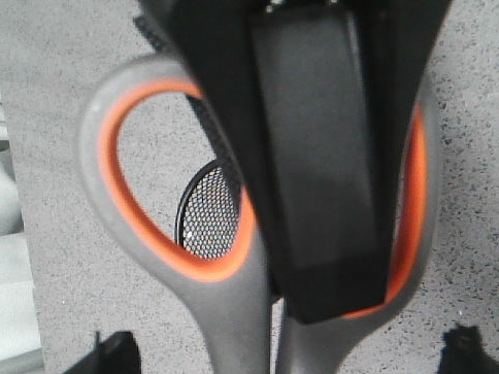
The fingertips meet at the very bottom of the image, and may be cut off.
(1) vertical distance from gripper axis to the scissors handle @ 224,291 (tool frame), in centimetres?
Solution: Up: 2.0 cm
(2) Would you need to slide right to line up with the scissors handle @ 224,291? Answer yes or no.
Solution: No
